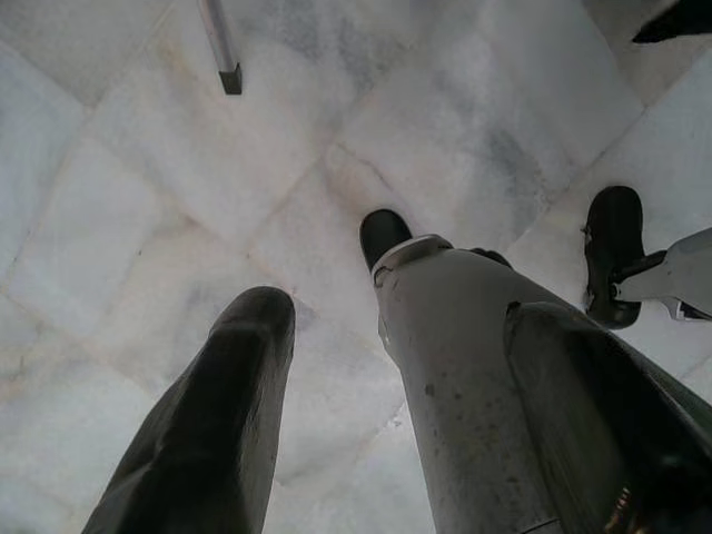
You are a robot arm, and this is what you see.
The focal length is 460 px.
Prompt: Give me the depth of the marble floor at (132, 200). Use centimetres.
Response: I'd say 61.9 centimetres.

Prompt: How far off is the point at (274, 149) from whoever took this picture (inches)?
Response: The point at (274, 149) sits about 24.0 inches away.

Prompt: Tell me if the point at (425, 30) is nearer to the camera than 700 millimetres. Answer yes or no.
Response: yes

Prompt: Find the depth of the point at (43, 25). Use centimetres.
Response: Maybe 58.6 centimetres.

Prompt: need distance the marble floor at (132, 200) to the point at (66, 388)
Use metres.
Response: About 0.300 metres apart.

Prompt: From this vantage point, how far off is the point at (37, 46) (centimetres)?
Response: Somewhere near 59.0 centimetres.

